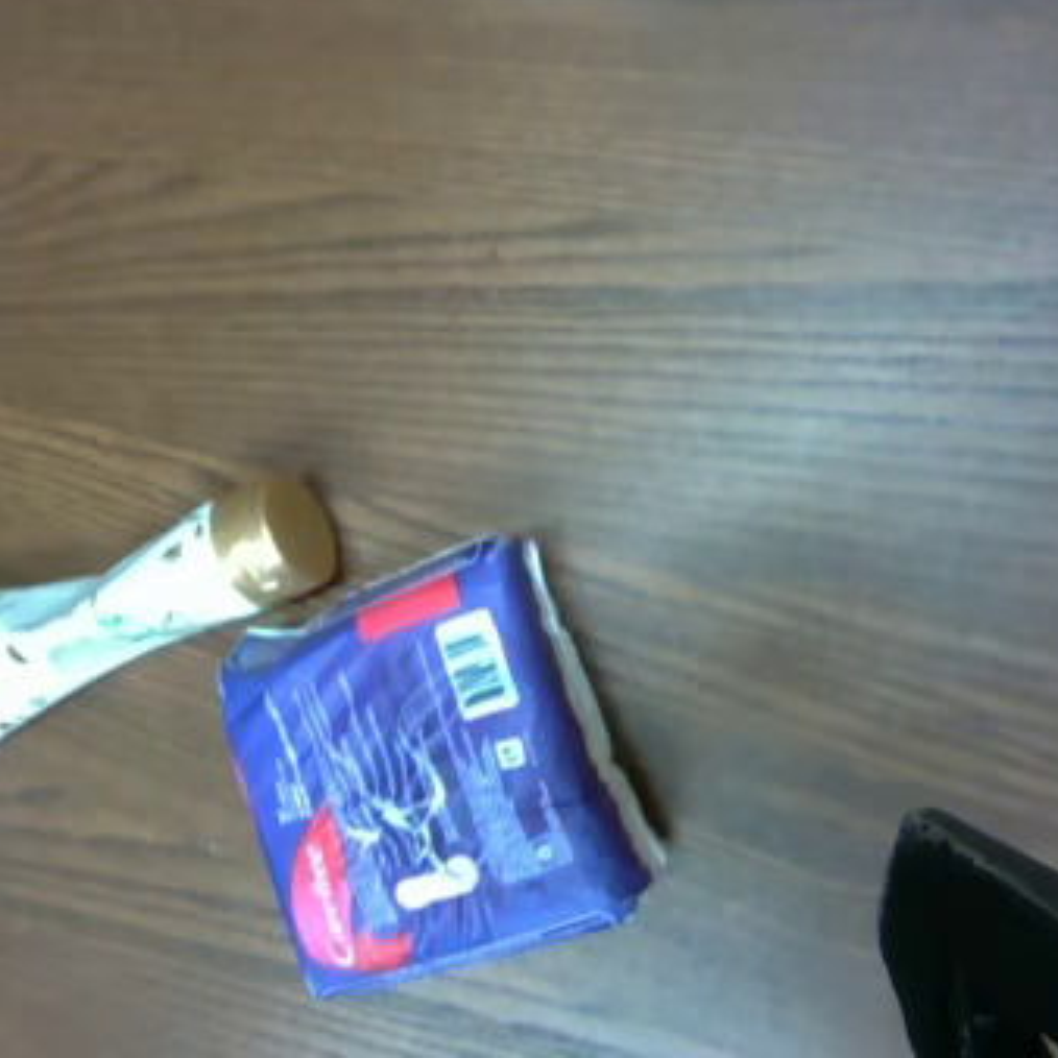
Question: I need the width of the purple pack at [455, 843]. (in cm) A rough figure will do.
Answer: 13 cm

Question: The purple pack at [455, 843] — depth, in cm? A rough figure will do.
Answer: 33 cm

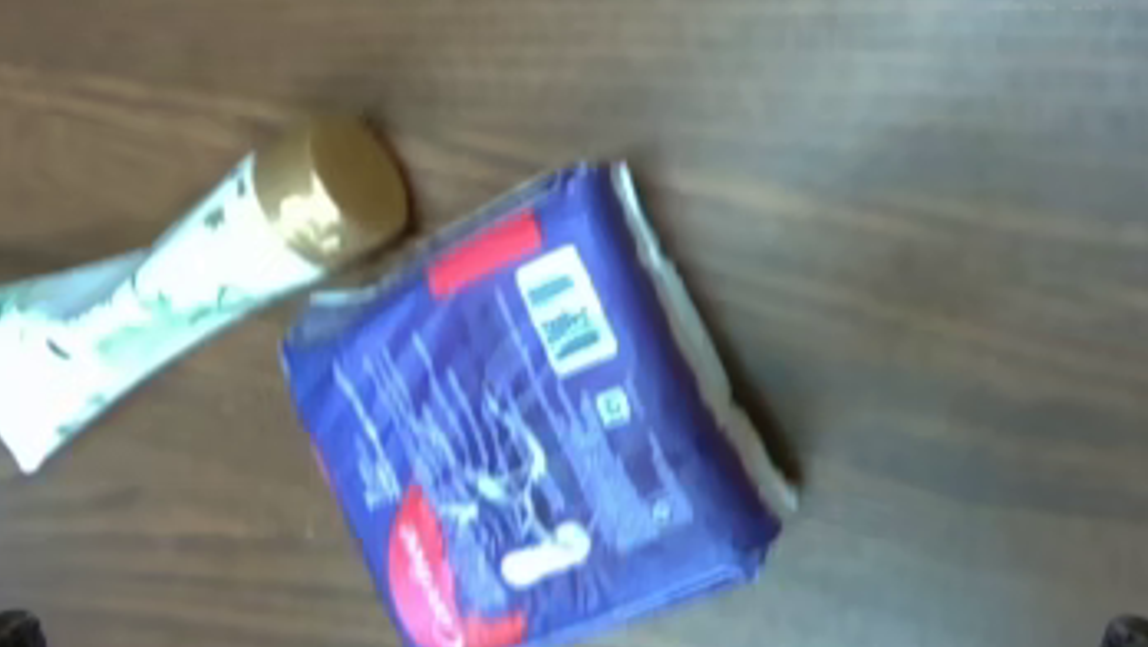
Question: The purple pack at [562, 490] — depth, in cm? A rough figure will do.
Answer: 31 cm

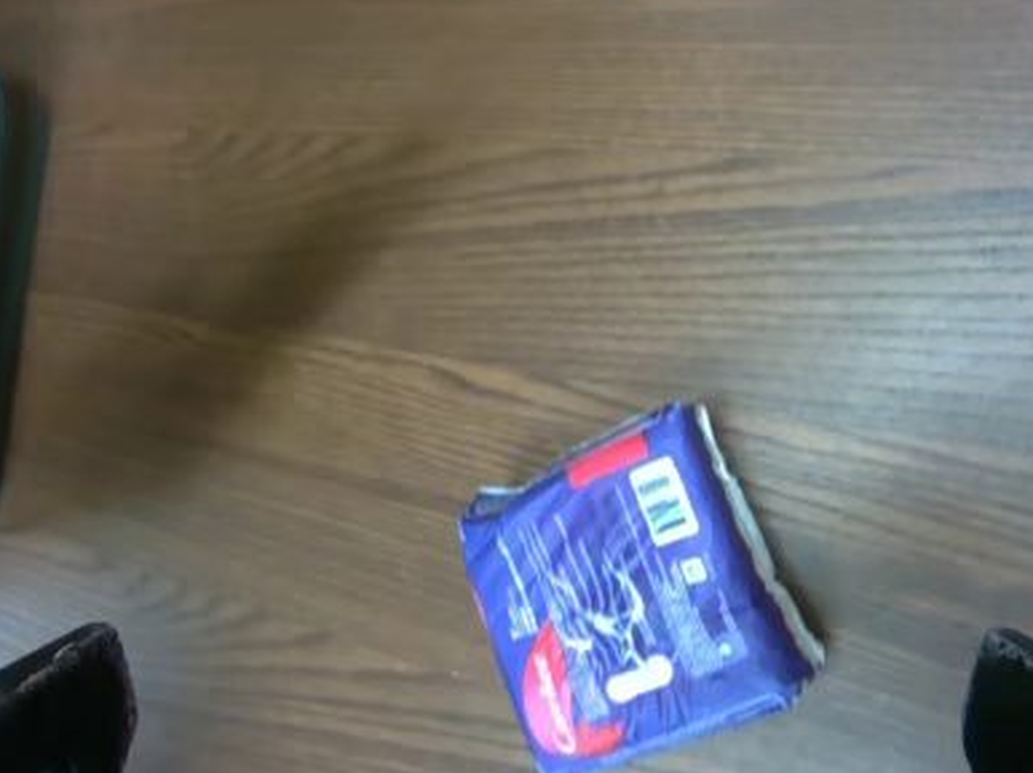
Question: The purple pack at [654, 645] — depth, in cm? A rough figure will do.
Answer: 35 cm

